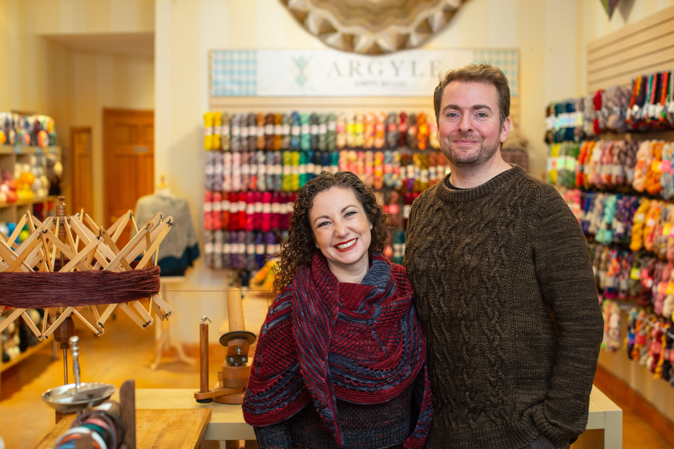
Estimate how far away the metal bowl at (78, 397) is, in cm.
117.2
